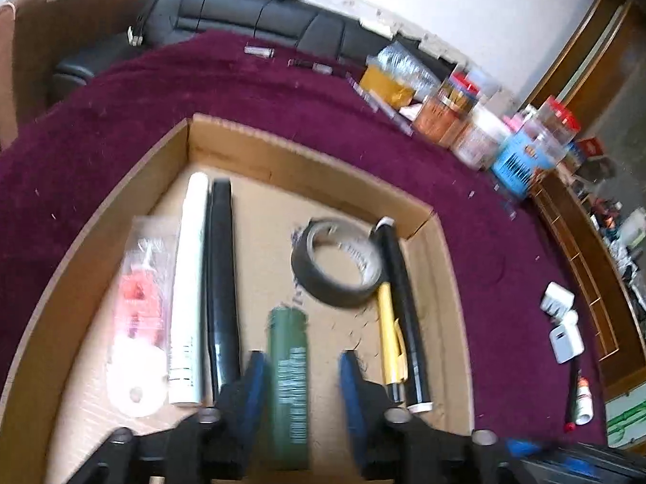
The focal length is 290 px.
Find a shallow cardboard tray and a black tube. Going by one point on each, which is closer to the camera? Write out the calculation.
Shallow cardboard tray: at (451, 298), depth ≈ 16.9 cm
Black tube: at (221, 288), depth ≈ 14.1 cm
Depths: 14.1 < 16.9
Closer: black tube
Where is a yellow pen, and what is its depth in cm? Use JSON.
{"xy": [391, 336], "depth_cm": 16.7}
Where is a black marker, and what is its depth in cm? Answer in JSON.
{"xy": [406, 317], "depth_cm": 17.6}
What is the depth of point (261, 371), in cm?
11.5
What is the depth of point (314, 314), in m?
0.166
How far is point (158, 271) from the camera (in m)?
0.135
